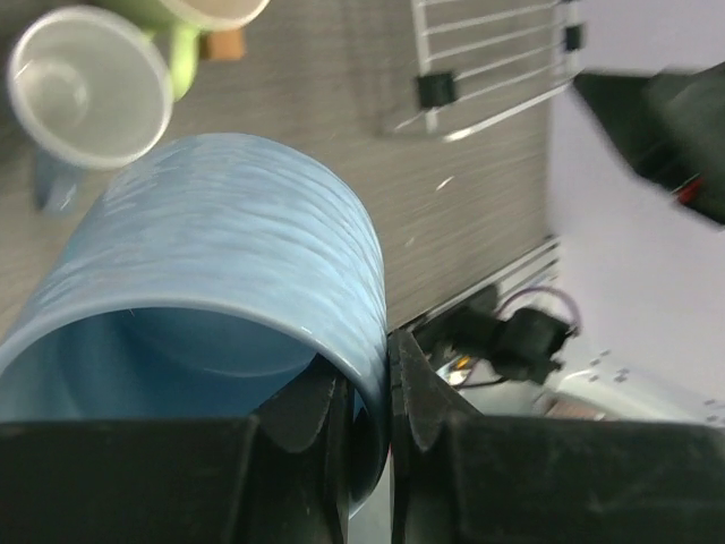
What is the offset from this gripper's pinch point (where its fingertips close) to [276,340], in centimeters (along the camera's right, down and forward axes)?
(-3.4, 0.7, 3.6)

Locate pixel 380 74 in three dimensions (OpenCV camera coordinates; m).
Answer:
(0.018, -0.193, 0.478)

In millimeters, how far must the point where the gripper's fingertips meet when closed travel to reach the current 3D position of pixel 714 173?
174

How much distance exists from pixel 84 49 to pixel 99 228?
0.681ft

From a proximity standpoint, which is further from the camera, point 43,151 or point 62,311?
point 43,151

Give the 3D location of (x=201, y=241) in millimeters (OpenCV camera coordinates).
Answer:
(-32, -6, 99)

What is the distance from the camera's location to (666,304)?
2.501ft

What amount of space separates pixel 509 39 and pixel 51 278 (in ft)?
2.16

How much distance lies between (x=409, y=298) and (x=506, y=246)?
23.2 cm

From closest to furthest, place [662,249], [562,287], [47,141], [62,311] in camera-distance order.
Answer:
[62,311], [47,141], [662,249], [562,287]

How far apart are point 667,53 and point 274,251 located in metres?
0.75

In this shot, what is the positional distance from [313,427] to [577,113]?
0.79 meters

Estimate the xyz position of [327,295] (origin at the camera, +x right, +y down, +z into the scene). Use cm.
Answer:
(-0.7, 0.5, 10.4)

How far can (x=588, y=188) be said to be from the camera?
77.1 centimetres

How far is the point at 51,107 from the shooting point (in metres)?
0.29

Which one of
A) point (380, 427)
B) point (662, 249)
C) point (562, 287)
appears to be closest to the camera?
point (380, 427)

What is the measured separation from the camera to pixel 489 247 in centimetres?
69.8

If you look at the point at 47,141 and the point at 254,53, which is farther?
the point at 254,53

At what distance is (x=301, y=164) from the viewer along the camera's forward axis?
138 mm

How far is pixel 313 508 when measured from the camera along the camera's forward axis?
0.06 meters

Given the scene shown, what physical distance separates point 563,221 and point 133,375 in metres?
0.79

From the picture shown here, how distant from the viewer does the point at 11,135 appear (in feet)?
0.93

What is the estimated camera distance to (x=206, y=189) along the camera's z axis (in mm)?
115

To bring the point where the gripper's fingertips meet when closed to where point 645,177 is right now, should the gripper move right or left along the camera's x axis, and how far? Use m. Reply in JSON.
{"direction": "right", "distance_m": 0.173}

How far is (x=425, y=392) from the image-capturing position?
0.09 metres

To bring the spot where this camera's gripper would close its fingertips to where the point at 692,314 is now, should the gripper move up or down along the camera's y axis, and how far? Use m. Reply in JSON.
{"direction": "down", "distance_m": 0.047}

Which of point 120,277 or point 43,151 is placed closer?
point 120,277
